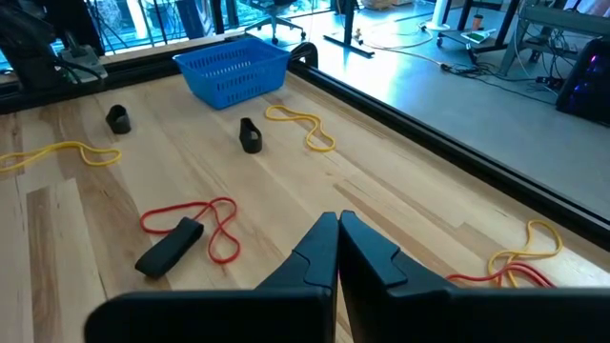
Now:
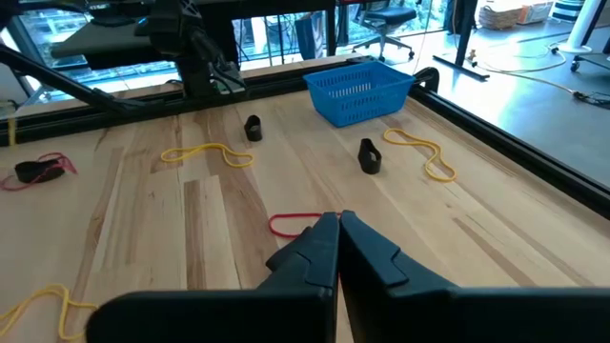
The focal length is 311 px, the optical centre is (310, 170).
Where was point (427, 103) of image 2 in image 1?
[306, 77]
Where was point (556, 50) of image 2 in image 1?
[424, 28]
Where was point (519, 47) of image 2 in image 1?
[396, 25]
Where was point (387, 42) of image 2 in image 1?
[278, 23]
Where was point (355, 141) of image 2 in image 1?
[235, 122]
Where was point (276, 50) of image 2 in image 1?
[160, 34]
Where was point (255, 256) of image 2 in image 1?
[125, 261]
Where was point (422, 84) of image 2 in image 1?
[302, 59]
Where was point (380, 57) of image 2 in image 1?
[273, 39]
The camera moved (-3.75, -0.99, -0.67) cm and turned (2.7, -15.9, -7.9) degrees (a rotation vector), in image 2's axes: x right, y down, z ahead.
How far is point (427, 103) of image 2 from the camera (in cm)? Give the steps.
In image 1: (306, 77)
Lens distortion: small
Corrected for the turn = (306, 77) rotated by (-2.7, 15.9, 7.9) degrees = (406, 96)
Parallax in x = 406 - 427 = -21 px
Pixels from centre = 406 - 310 = 96 px
Depth = (focal length * move right - pixels from centre * move ahead) / parallax = (311 * (-3.75) - 96 * (-0.67)) / (-21) = (-1166.25 - (-64.32)) / (-21) = -1101.93 / (-21) = 52.5 cm
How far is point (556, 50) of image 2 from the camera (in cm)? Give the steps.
In image 1: (424, 28)
Lens distortion: small
Corrected for the turn = (424, 28) rotated by (-2.7, 15.9, 7.9) degrees = (554, 49)
Parallax in x = 554 - 556 = -2 px, too small to triangulate
Depth ≈ 321.8 cm
